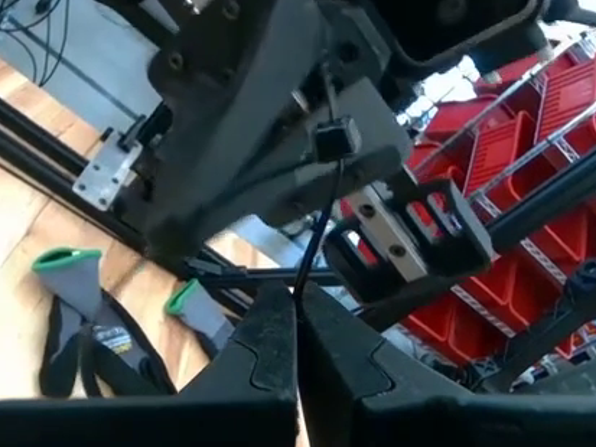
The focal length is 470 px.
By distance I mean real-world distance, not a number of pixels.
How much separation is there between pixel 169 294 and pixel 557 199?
1.621ft

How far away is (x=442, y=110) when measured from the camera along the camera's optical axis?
9.015 feet

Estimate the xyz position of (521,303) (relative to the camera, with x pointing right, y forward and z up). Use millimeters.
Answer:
(1025, 2258, -369)

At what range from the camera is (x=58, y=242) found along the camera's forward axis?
0.516 meters

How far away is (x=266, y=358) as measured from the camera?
6.7cm

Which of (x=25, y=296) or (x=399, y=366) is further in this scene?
(x=25, y=296)

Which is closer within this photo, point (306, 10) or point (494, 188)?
point (306, 10)

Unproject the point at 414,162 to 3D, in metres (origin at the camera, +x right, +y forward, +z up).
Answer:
(0.595, 2.477, 0.317)

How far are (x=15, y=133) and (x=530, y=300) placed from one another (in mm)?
2301

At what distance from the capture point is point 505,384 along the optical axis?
803 mm

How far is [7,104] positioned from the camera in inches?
22.22

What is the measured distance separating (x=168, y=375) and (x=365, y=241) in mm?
372

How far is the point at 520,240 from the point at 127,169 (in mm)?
539

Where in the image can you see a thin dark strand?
(312, 247)

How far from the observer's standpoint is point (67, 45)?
2.411m

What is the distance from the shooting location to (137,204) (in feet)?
1.957

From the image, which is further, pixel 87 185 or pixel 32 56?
pixel 32 56

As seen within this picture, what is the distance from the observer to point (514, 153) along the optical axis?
196.2cm
